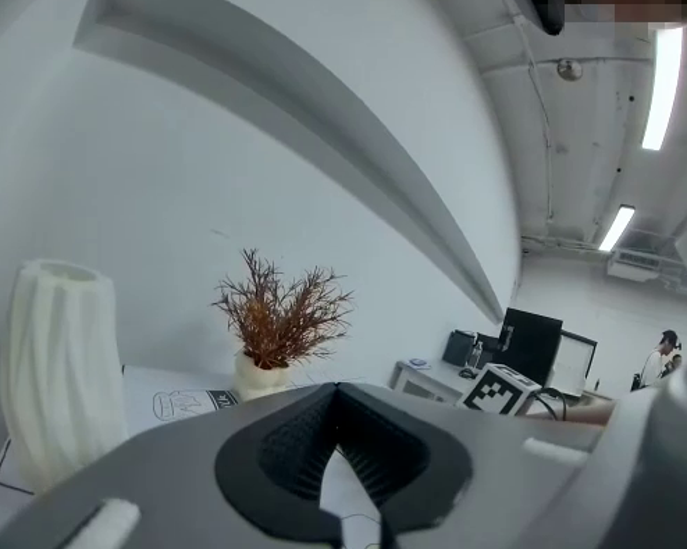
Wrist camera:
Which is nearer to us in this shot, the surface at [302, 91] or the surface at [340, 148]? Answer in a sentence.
The surface at [302, 91] and the surface at [340, 148] differ in depth, and the closer of them is the surface at [302, 91].

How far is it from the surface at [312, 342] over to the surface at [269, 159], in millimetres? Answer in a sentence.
A straight line from the surface at [312, 342] to the surface at [269, 159] would be 462 mm long.

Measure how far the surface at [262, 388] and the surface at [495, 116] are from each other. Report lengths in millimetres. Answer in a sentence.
The surface at [262, 388] and the surface at [495, 116] sit about 2578 mm from each other.

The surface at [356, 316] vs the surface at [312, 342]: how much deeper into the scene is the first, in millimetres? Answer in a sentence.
The distance from the camera to the surface at [356, 316] exceeds that to the surface at [312, 342] by 432 mm.

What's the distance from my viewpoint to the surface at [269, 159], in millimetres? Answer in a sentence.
Along the camera's viewing axis, the surface at [269, 159] is 490 mm out.

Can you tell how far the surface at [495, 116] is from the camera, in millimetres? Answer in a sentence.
In camera coordinates, the surface at [495, 116] has a depth of 1462 mm.

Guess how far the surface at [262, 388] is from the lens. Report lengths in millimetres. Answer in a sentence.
The surface at [262, 388] is at a depth of 316 mm.

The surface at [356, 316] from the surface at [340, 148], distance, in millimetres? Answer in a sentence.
The actual distance between the surface at [356, 316] and the surface at [340, 148] is close to 596 mm.

